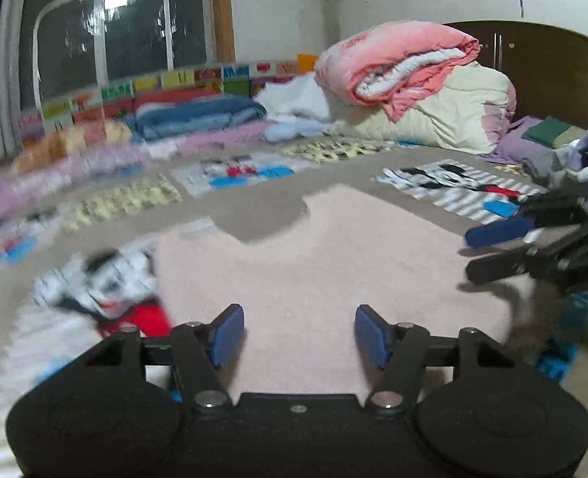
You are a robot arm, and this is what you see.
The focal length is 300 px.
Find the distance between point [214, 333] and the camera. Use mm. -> about 103 mm
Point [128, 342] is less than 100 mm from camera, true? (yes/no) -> yes
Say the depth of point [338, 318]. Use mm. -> about 177 mm
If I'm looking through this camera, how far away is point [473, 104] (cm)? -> about 73.7 cm
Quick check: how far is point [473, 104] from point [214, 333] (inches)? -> about 38.4 in
